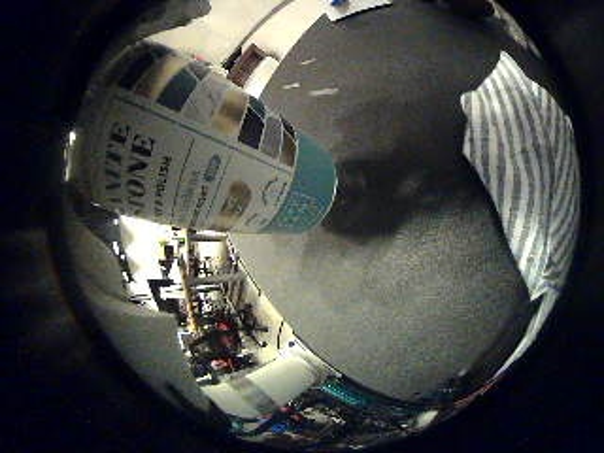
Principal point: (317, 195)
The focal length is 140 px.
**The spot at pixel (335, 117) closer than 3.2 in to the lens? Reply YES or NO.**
NO

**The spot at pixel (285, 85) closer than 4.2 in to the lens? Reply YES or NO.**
NO

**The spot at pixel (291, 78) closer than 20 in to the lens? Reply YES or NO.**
YES

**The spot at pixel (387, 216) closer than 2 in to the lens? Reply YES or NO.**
NO

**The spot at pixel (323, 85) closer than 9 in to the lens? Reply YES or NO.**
YES

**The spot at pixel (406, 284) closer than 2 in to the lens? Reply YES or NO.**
NO

